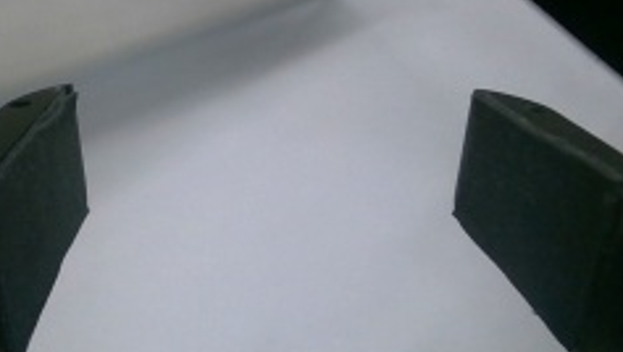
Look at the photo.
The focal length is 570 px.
Prompt: please estimate depth for point (450, 195)
Response: 15.7 in.

Prompt: Point (542, 43) or point (335, 190): which one is farther away from the camera?
Response: Point (542, 43).

Prompt: How far is point (195, 1) from me, looking through this camera?
Response: 14.7 in.

Prompt: Going by depth from the camera, is point (148, 245) the nearer one relative to point (392, 77)? (Y/N)
Response: Y.

Prompt: What's the 3D distance point (450, 195) to point (335, 190)?
Response: 3.5 in.

Prompt: Point (395, 101) — depth?
Response: 16.9 in.

Prompt: need distance point (148, 245) to point (392, 77)
Response: 9.6 in.

